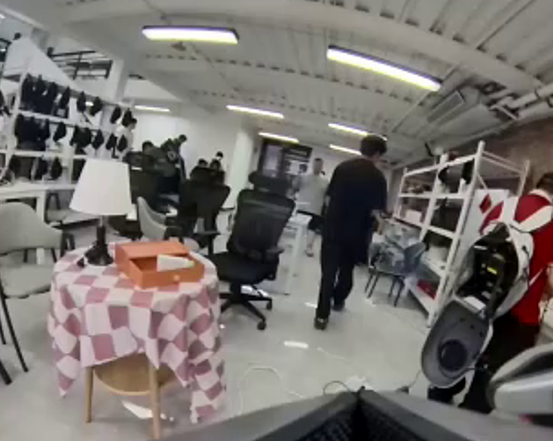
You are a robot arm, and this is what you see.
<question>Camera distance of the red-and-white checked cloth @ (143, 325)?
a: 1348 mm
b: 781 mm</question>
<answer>b</answer>
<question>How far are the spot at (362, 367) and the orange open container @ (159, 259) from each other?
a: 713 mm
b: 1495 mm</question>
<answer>b</answer>
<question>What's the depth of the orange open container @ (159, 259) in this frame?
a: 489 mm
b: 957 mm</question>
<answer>b</answer>
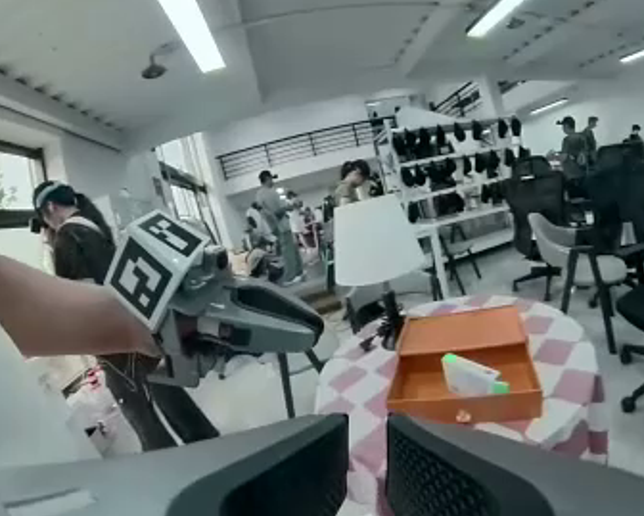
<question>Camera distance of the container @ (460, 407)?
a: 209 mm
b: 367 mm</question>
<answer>b</answer>
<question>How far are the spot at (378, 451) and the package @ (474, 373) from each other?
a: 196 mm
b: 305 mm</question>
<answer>a</answer>
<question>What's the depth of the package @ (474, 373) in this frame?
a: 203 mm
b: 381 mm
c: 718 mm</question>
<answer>b</answer>
